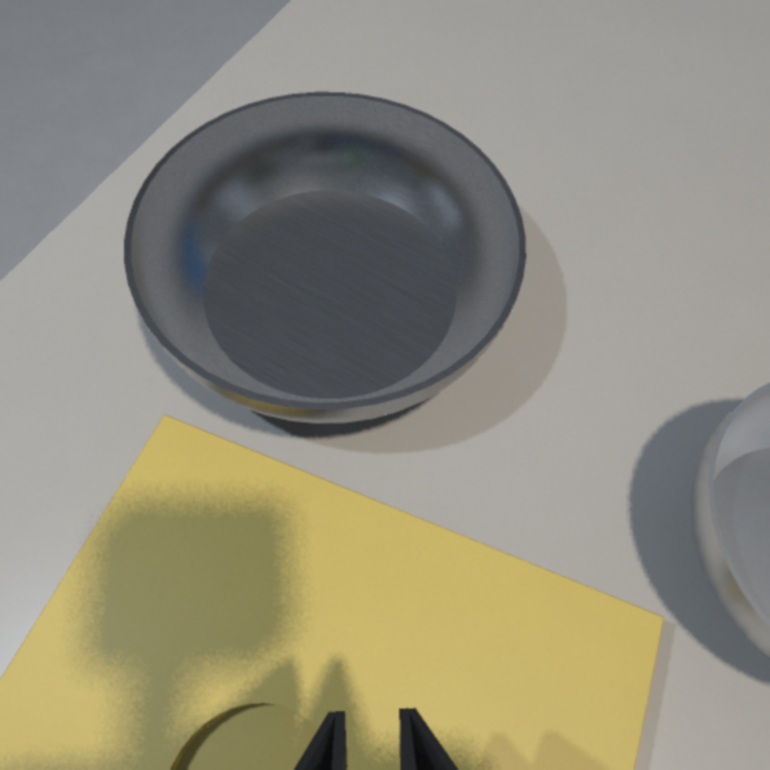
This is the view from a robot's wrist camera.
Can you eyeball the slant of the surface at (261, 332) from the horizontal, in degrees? 0
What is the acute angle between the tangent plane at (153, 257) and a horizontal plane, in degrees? 68
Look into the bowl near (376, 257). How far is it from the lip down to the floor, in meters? 0.03
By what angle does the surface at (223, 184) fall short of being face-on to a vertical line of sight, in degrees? 54
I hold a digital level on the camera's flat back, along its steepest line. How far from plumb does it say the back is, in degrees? 63
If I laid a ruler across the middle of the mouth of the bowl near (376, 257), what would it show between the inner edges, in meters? 0.12
